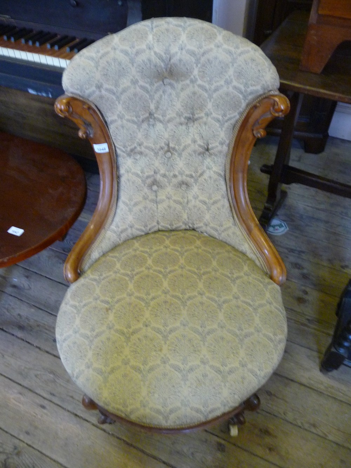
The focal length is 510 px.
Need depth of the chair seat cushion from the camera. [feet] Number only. 4.0
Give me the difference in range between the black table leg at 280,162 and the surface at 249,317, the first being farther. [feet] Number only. 2.0
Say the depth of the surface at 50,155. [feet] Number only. 5.9
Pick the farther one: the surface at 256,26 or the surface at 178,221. surface at 256,26
